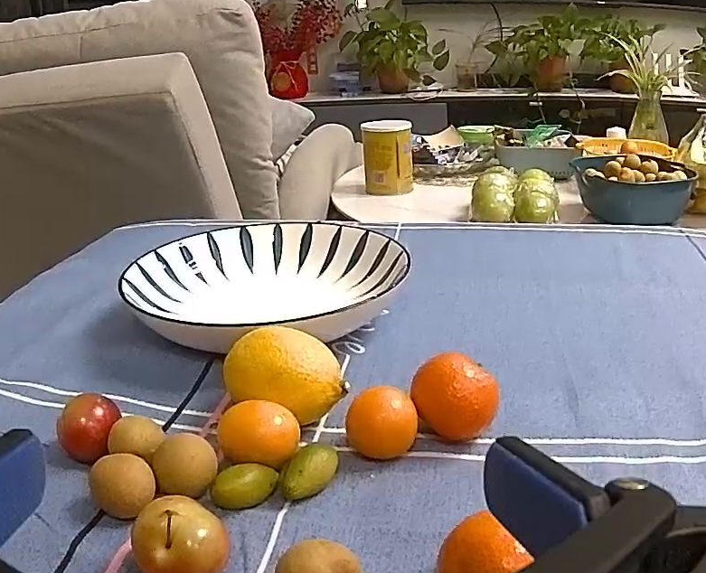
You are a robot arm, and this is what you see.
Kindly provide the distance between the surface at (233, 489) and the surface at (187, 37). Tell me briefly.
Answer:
As the crow flies, the surface at (233, 489) to the surface at (187, 37) is 61.0cm.
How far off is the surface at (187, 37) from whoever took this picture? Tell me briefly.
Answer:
The camera is separated from the surface at (187, 37) by 71.9cm.
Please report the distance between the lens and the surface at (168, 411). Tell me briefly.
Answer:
The surface at (168, 411) appears at a camera distance of 32.8cm.
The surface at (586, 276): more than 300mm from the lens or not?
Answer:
Yes
